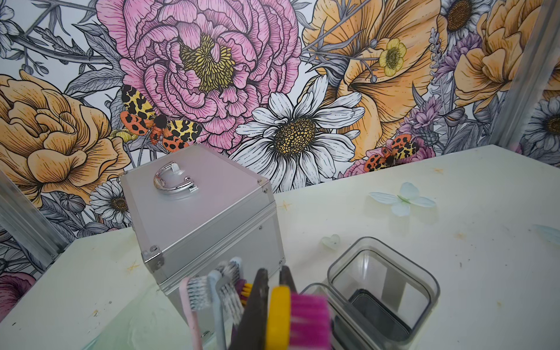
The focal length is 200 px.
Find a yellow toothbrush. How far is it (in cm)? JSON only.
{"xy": [279, 315], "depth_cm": 6.4}
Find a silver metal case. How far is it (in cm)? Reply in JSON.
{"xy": [199, 211], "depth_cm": 23.1}
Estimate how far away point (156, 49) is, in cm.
35.2
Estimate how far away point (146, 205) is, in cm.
26.1
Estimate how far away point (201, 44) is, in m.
0.359
